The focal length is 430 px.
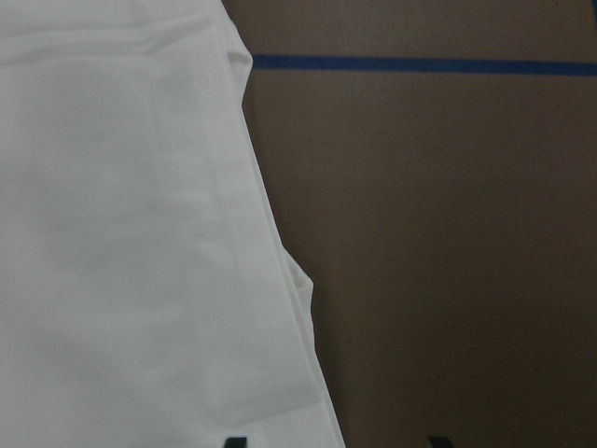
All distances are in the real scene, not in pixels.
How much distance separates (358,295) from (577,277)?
0.467ft

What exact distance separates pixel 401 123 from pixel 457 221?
73 millimetres

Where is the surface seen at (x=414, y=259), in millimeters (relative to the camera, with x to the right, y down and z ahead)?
(71, 22, 266)

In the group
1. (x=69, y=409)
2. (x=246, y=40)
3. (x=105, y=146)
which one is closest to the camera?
(x=69, y=409)

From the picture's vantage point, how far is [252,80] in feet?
0.910

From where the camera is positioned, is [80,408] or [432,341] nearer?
[80,408]

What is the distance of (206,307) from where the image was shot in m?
0.246

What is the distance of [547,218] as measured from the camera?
0.279 metres

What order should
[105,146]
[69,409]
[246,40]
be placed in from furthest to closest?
[246,40] > [105,146] > [69,409]

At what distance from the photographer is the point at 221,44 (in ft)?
0.906

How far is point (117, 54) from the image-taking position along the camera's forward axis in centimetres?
26.8

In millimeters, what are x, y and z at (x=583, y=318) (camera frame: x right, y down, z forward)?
(177, 60, 268)

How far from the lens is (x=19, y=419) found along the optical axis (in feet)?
0.743

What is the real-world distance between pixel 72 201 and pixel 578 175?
1.051 feet

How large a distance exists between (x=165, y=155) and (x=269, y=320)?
11.6 cm

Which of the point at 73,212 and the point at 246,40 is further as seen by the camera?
the point at 246,40

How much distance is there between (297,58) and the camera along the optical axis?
0.283 metres

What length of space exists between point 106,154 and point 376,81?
6.93 inches

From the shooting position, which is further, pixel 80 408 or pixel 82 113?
pixel 82 113

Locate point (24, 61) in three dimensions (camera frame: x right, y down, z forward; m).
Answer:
(-0.168, -0.099, 0.262)

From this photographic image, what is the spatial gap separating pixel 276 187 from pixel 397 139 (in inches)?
3.35

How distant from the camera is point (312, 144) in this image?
10.76 inches

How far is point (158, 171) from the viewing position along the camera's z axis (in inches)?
10.09
